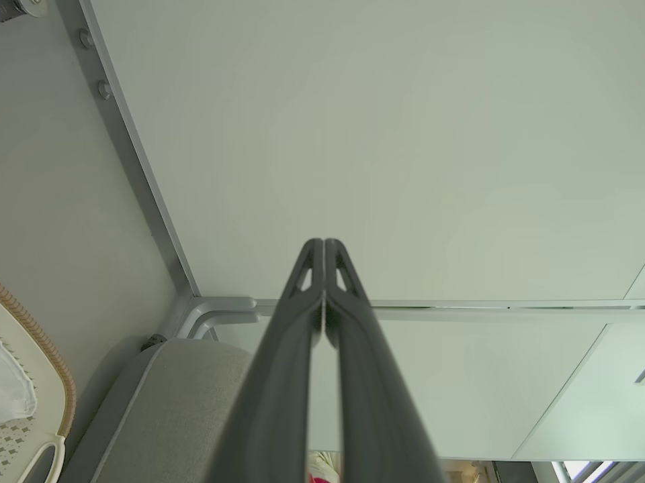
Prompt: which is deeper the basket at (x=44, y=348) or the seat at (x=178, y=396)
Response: The seat.

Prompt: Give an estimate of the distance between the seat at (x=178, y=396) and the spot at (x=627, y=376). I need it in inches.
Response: 47.3 in.

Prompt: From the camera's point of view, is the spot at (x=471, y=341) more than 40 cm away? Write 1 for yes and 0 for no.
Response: 1

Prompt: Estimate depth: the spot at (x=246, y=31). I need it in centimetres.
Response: 51.6 cm.

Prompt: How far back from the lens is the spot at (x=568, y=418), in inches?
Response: 43.2 in.

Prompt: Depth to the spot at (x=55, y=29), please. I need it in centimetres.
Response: 51.7 cm.

